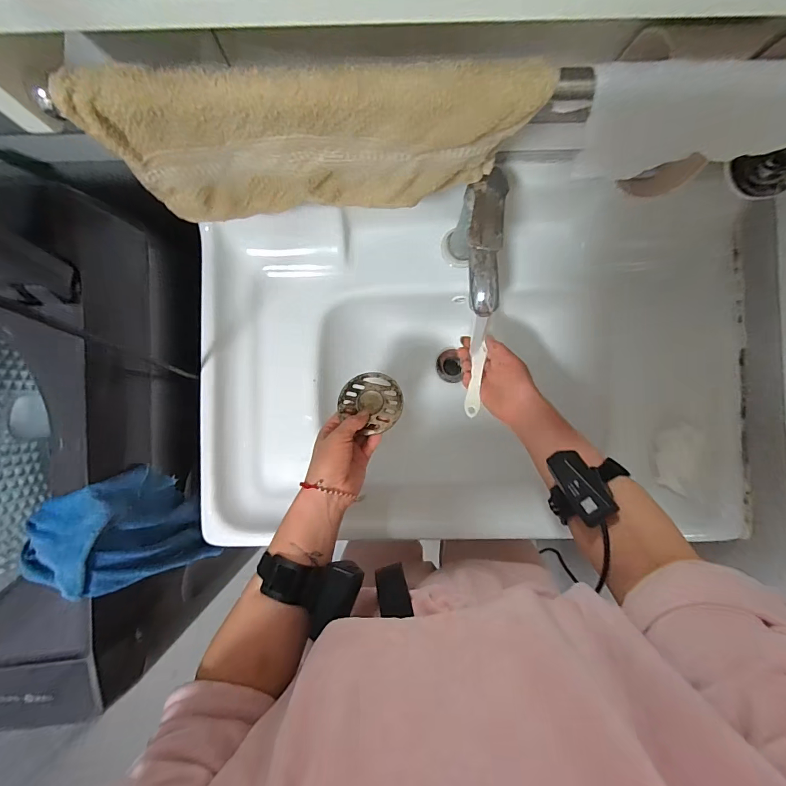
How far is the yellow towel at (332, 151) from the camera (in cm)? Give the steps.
Edge pixels: (50, 95), (555, 92)
Actual size ≈ 41.8 cm
Size in the image = √((555 - 50)² + (95 - 92)²) = 505 px
Focal length ≈ 400 px
Depth = focal length · actual size / size in the image = 400 · 41.8 / 505 = 33.1 cm
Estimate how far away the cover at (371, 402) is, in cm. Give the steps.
Edge pixels: (337, 404), (403, 404)
Actual size ≈ 8.1 cm
Size in the image = 403 - 337 = 66 px
Depth = focal length · actual size / size in the image = 400 · 8.1 / 66 = 49.1 cm
